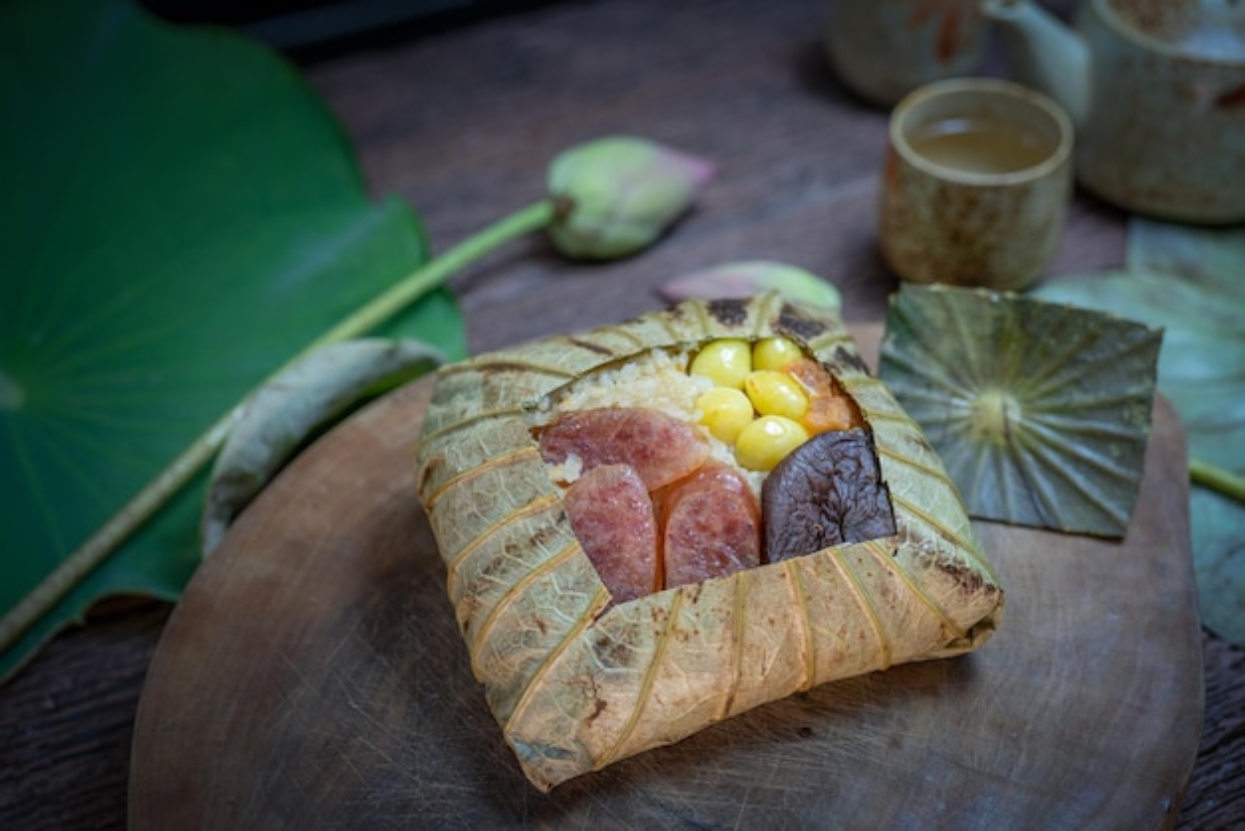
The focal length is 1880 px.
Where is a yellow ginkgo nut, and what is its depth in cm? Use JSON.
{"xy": [768, 442], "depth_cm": 50.1}
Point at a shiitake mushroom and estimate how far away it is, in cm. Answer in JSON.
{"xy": [826, 496], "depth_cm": 48.7}
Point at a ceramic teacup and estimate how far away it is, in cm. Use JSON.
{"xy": [975, 183], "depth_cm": 61.6}
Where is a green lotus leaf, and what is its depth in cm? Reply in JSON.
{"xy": [1027, 402], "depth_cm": 55.2}
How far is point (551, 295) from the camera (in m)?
0.684
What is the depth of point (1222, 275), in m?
0.666
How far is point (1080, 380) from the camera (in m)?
0.549
